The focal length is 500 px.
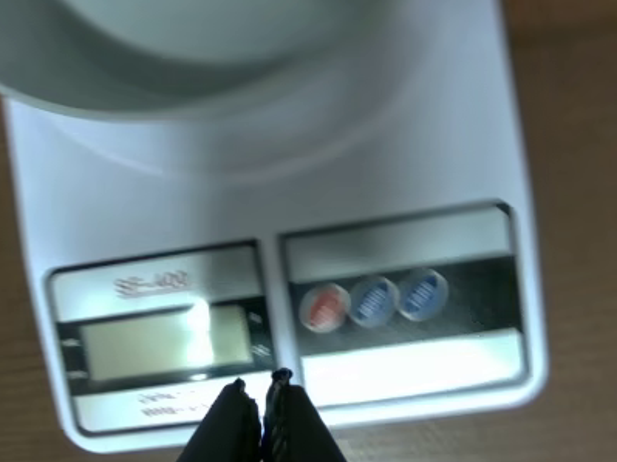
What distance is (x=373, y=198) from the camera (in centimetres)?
14.9

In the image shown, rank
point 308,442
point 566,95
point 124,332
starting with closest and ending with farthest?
point 308,442, point 124,332, point 566,95

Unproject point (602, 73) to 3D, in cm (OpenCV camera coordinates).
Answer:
(9.5, -5.1, 17.1)

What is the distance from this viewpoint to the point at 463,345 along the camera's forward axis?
153 millimetres

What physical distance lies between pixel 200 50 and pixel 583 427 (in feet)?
0.54

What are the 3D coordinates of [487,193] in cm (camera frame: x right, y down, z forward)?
(5.1, -1.1, 14.9)

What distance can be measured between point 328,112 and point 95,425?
0.397 ft

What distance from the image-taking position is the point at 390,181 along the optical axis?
149 millimetres

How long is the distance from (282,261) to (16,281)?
0.325 ft

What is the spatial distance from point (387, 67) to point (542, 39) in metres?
0.06

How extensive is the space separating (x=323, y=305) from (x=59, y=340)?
0.274ft

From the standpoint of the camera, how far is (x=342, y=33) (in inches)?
5.07

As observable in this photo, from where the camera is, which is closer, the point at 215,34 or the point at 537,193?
the point at 215,34

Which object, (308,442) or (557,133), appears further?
(557,133)

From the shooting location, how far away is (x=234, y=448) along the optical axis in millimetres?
71

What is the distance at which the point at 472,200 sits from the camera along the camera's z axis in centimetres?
14.9

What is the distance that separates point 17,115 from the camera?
0.490 ft

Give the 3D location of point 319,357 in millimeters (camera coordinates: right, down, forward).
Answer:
(3, 39, 153)

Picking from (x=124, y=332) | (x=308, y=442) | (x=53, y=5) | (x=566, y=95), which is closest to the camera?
(x=308, y=442)

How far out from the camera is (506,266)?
15.1 cm

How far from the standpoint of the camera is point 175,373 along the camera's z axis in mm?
152

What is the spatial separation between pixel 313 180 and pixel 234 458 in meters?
0.09

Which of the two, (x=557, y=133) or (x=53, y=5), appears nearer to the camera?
(x=53, y=5)
